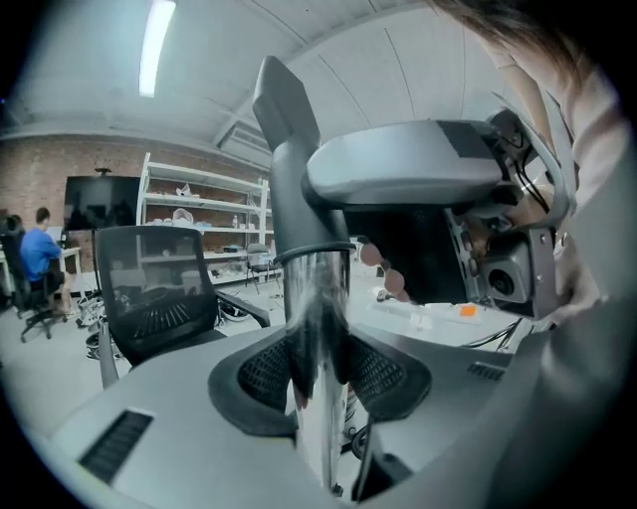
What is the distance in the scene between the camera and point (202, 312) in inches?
23.91

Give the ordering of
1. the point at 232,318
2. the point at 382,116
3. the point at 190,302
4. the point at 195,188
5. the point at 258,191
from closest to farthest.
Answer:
the point at 190,302
the point at 232,318
the point at 382,116
the point at 195,188
the point at 258,191

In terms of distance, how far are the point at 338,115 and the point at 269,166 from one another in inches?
81.71

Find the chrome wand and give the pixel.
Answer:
(318, 289)

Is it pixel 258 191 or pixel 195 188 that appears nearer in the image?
pixel 195 188

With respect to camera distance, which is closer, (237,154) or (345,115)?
(345,115)

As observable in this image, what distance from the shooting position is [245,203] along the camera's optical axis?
3.20 meters

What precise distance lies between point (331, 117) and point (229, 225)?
2.87m

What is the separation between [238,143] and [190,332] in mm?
3154

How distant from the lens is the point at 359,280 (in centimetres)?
372.2

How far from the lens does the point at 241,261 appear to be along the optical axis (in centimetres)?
318.4

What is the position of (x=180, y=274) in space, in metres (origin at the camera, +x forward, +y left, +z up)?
(0.557, 0.637, -0.107)

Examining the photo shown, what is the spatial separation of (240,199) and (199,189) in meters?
0.90

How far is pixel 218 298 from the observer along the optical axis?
691 millimetres

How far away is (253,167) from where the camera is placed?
3.23 meters

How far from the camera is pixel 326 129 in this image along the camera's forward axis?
239.4 centimetres

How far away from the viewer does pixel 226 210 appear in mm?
2827

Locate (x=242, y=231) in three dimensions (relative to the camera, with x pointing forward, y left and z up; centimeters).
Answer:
(259.4, 138.4, 38.3)
